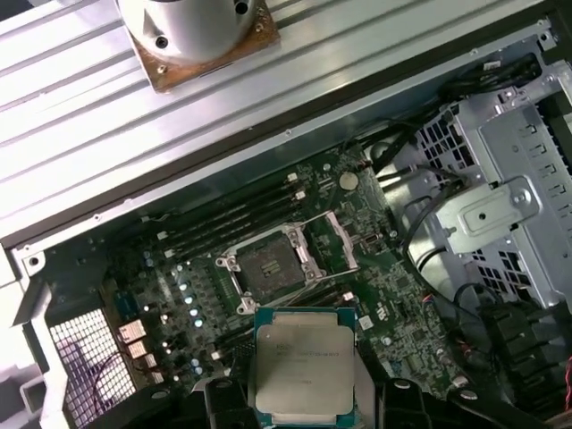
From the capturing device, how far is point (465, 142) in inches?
12.16

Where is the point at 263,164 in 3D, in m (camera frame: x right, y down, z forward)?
(-0.019, -0.049, 0.324)

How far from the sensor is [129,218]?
310mm

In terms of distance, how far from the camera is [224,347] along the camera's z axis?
369 mm

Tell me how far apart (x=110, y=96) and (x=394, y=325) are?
41.1 cm

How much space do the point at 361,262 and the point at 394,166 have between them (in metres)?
0.12

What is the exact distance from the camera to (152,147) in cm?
40.5

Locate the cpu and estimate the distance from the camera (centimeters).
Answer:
(304, 365), 15.2 centimeters

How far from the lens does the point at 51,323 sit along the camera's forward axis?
26.6 cm

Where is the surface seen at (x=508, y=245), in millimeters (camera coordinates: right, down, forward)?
(199, 24, 311)

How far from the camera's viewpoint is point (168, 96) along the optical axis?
16.06 inches

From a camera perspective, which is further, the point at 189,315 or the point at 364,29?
the point at 364,29

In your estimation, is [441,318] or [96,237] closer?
[96,237]

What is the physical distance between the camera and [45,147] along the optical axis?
406 mm

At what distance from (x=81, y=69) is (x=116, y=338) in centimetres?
30.7

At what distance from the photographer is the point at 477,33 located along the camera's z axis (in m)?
0.24

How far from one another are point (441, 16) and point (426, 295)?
12.74 inches
